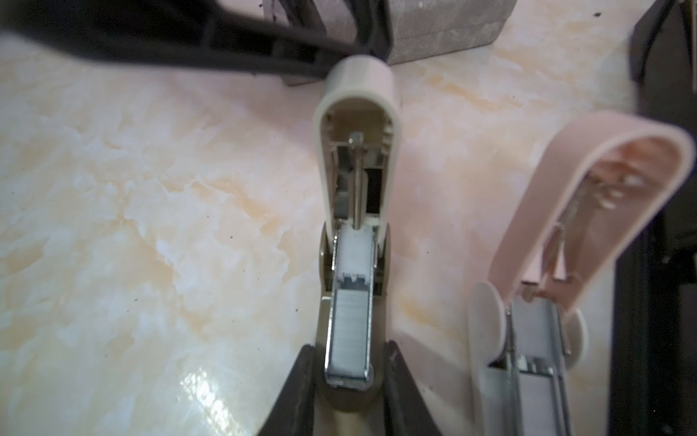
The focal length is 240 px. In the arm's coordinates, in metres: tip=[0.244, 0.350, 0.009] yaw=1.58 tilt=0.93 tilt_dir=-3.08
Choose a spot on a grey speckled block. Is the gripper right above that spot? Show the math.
Grey speckled block: pixel (434, 26)
Going straight down, the gripper lands at: (343, 357)
Offset right in the picture ≈ 0.060 m
Offset up in the picture ≈ 0.173 m
Picture right, in the arm's axes = (cos(yaw), sin(yaw)) = (cos(1.58), sin(1.58)) = (-0.009, 1.000)
Picture up, in the arm's axes = (-sin(yaw), cos(yaw)) = (-1.000, -0.009)
Move = offset right * picture right + offset up * picture up = 0.060 * (-0.009, 1.000) + 0.173 * (-1.000, -0.009) = (-0.174, 0.058) m
Goal = tip + move = (0.244, 0.350) + (-0.174, 0.058) = (0.070, 0.408) m
Distance to move = sqrt((-0.174)^2 + 0.058^2) = 0.183 m
Lined up (within 0.02 m)? 0.183 >= 0.02, so no
